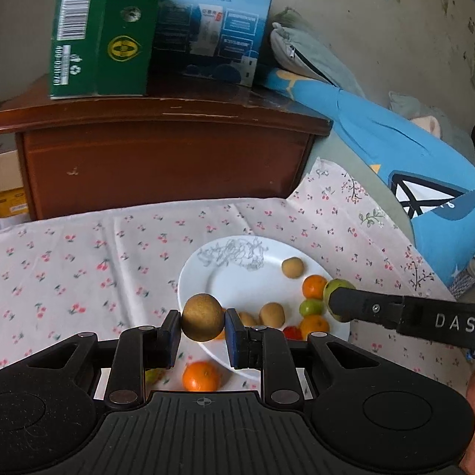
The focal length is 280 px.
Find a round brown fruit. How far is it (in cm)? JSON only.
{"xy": [203, 318], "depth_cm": 13.6}
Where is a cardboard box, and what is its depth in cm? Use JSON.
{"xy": [102, 34], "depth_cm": 21.0}
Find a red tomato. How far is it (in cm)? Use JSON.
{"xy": [294, 330], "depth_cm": 25.9}
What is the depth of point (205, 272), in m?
0.315
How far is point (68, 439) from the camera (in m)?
0.043
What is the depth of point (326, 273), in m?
0.342
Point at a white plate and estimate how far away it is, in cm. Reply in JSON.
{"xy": [238, 270], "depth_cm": 33.4}
